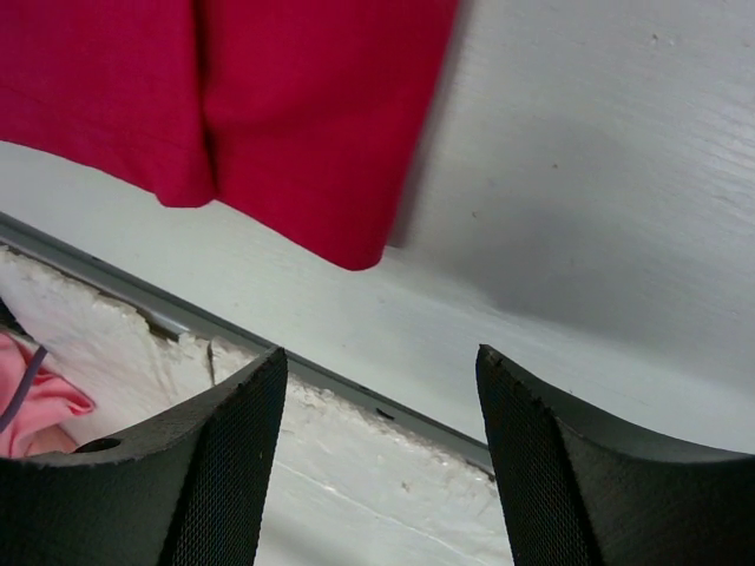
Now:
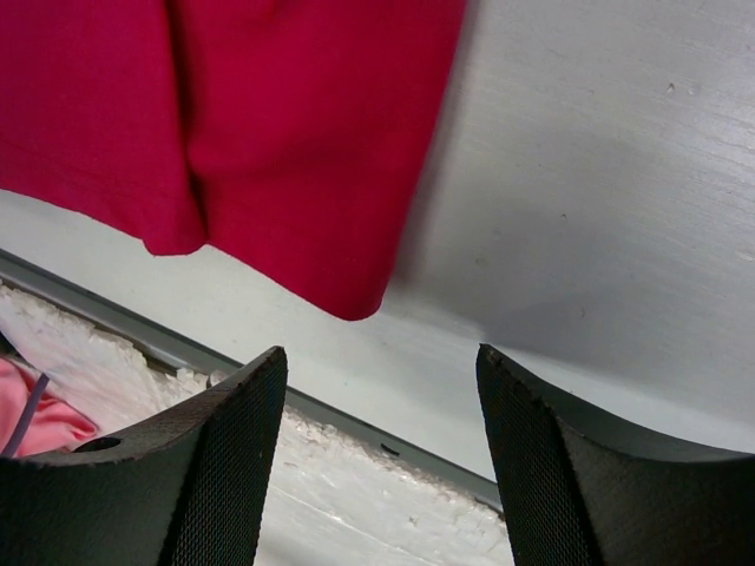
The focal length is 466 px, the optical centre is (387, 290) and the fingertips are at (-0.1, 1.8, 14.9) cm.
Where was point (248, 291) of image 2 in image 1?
[252, 252]
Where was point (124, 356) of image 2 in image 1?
[127, 322]
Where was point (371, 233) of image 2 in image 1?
[373, 185]
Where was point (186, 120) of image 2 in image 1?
[203, 73]
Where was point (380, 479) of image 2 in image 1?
[375, 443]
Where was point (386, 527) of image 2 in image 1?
[379, 495]
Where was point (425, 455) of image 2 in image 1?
[419, 421]
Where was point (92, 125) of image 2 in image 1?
[108, 79]
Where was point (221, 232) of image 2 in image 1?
[230, 187]
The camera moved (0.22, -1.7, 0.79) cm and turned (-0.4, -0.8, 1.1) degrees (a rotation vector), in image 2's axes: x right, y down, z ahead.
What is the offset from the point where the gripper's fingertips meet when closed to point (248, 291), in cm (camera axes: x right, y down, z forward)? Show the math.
Same point in image 1: (252, 252)
Lens distortion: small
With the camera's turn undone = (252, 252) rotated by (0.4, 0.8, -1.1) degrees = (258, 251)
Parallax in y = 251 - 291 = -40 px
Pixels from centre = 251 - 290 = -39 px
Depth = (focal length * move down - pixels from centre * move ahead) / parallax = (466 * (-1.7) - (-39) * 0.79) / (-40) = (-792.2 - (-30.81)) / (-40) = -761.39 / (-40) = 19.0 cm
Right of the camera = (x - centre x) * depth / focal length = (248 - 387) * 19.0 / 466 = -5.7 cm
Down from the camera = (y - centre y) * depth / focal length = (291 - 290) * 19.0 / 466 = 0.0 cm
From the fingertips = (right, down, depth) - fingertips = (-5.7, 0.0, 19.0) - (-0.1, 1.8, 14.9) = (-5.6, -1.8, 4.1) cm
Between the fingers? no
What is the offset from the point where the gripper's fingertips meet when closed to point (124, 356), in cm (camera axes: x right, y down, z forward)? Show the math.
Same point in image 1: (127, 322)
Lens distortion: small
With the camera's turn undone = (127, 322) rotated by (0.4, 0.8, -1.1) degrees = (136, 323)
Parallax in y = 323 - 356 = -33 px
Pixels from centre = 323 - 290 = 33 px
Depth = (focal length * move down - pixels from centre * move ahead) / parallax = (466 * (-1.7) - 33 * 0.79) / (-33) = (-792.2 - 26.07) / (-33) = -818.27 / (-33) = 24.8 cm
Right of the camera ~ -14.2 cm
Down from the camera ~ 3.6 cm
From the fingertips = (right, down, depth) - fingertips = (-14.2, 3.6, 24.8) - (-0.1, 1.8, 14.9) = (-14.1, 1.8, 9.9) cm
Between the fingers? no
